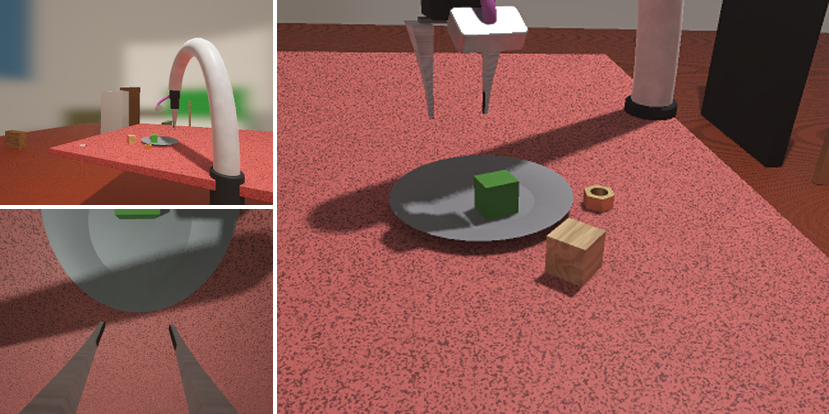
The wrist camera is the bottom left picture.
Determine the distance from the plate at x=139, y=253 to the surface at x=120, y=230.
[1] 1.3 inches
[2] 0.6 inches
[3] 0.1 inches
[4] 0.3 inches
1
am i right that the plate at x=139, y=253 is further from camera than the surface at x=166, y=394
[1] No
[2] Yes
1
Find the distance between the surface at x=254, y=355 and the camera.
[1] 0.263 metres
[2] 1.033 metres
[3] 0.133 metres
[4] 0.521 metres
1
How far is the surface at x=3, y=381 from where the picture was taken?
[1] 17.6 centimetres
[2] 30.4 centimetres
2
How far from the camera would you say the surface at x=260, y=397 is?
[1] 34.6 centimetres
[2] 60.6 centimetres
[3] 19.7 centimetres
1
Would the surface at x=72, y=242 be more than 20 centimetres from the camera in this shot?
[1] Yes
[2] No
2
